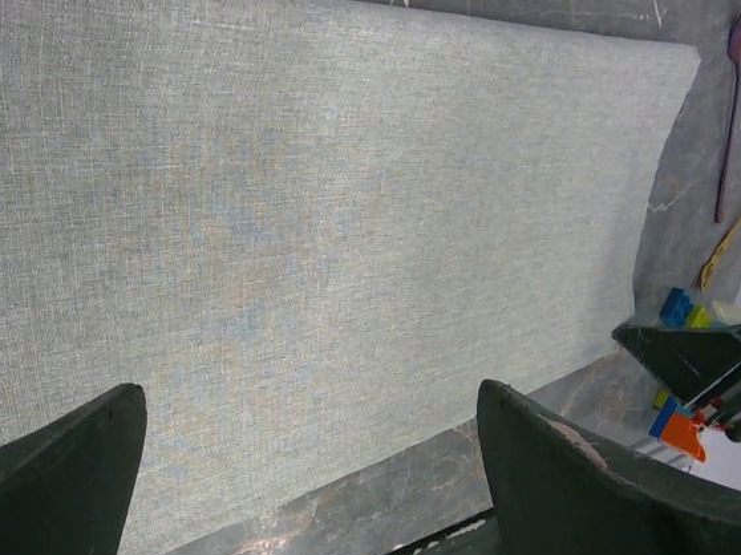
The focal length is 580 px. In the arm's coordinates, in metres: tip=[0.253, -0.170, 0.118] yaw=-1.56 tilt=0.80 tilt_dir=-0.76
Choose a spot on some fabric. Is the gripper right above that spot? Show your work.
Fabric: at (272, 209)
Going straight down, the gripper lands at: (153, 293)
Error right in the picture ≈ 0.056 m
Error up in the picture ≈ 0.029 m
Picture right, in the arm's axes = (cos(yaw), sin(yaw)) = (cos(-1.56), sin(-1.56)) = (0.011, -1.000)
Picture up, in the arm's axes = (-sin(yaw), cos(yaw)) = (1.000, 0.011)
Move = error right * picture right + error up * picture up = 0.056 * (0.011, -1.000) + 0.029 * (1.000, 0.011) = (0.030, -0.056) m
New position = tip + move = (0.253, -0.170) + (0.030, -0.056) = (0.283, -0.226) m
Length of the move = sqrt(0.030^2 + (-0.056)^2) = 0.064 m
Lined up (within 0.02 m)? 0.064 >= 0.02, so no
